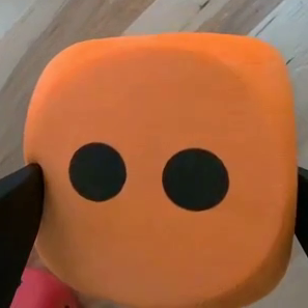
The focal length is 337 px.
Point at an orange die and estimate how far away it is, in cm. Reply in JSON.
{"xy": [159, 112], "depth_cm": 9.2}
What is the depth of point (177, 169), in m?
0.093
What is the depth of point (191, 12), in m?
0.137
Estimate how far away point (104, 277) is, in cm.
9.9
